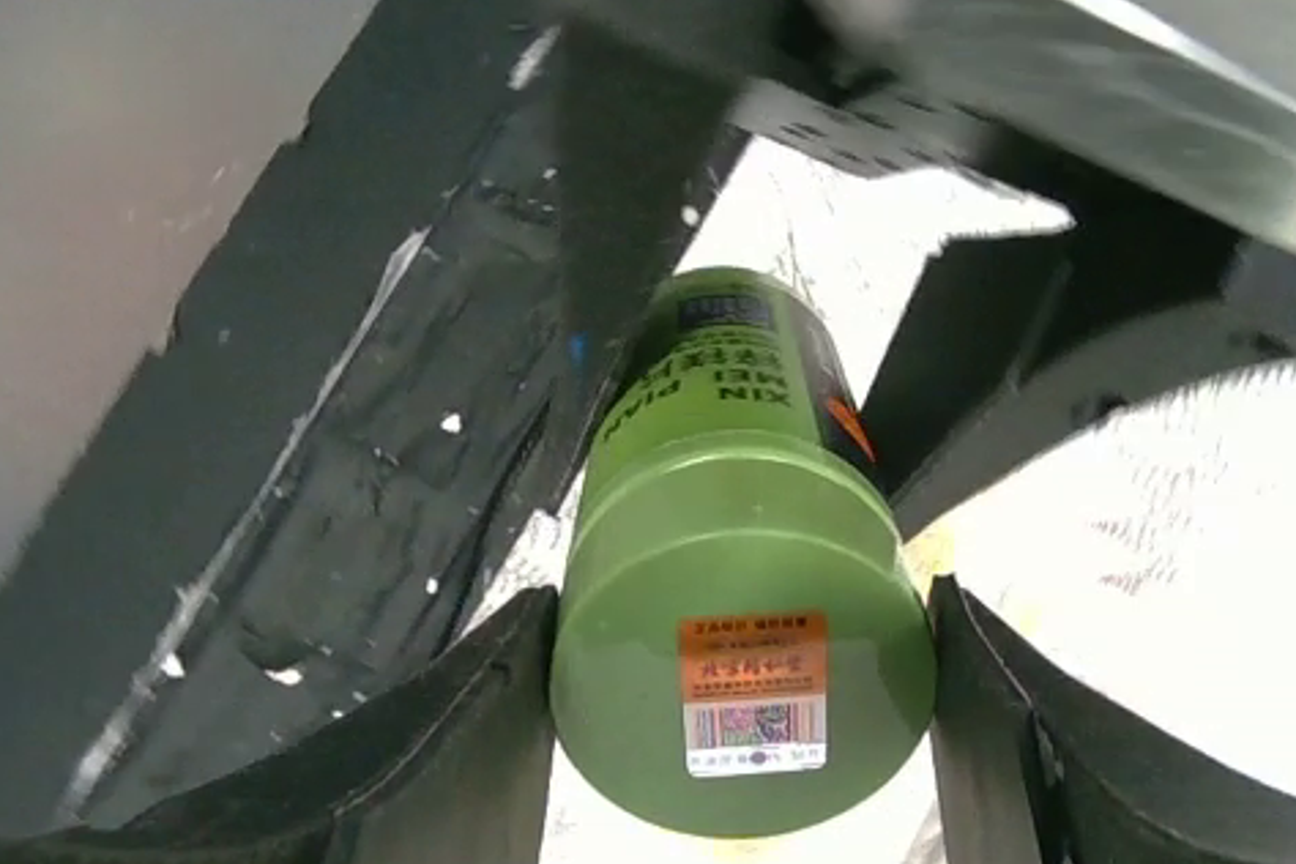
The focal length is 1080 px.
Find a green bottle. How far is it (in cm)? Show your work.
Pixel: (742, 668)
Opposite edges: (575, 531), (910, 581)
Span in the image = sqrt((910 - 575)^2 + (581 - 531)^2) = 339 px
Physical span: about 4.4 cm
Depth = focal length * physical span / span in the image = 1080 * 4.4 / 339 = 14.0 cm
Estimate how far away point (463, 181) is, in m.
0.354
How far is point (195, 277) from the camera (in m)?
0.343
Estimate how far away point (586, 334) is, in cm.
16.1
